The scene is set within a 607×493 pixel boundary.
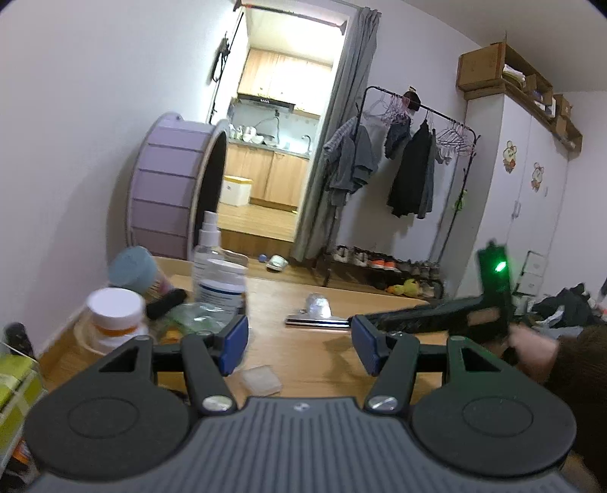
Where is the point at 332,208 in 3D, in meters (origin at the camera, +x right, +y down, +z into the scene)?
(0.225, -0.328, 1.990)

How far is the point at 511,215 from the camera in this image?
1.841 metres

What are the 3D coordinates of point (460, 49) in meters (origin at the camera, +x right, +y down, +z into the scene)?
(1.532, -1.958, 1.839)

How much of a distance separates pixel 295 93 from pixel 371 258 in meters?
2.643

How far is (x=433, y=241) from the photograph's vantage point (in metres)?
2.335

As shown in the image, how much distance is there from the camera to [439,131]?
1.847 m

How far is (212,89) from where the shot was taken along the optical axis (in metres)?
2.096

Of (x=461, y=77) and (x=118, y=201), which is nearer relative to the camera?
(x=118, y=201)

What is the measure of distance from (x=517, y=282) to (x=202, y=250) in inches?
109.18

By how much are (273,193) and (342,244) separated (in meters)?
1.667

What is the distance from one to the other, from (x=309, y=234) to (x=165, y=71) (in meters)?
1.484

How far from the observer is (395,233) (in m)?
2.270

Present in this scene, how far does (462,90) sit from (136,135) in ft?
8.515

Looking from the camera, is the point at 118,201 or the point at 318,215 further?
the point at 318,215

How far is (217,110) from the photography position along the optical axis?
8.325ft

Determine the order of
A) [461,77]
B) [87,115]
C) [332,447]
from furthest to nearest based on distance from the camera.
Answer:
[461,77] > [87,115] > [332,447]

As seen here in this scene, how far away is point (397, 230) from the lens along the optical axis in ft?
7.439

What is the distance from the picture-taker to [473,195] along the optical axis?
1926 mm

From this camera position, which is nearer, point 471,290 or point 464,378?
point 464,378

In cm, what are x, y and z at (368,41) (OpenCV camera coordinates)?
(54.0, -170.1, 174.0)

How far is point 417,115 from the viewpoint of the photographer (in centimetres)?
188.1

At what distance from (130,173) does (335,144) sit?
1.271m

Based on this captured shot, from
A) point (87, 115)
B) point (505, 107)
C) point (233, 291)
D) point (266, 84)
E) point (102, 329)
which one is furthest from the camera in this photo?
point (266, 84)
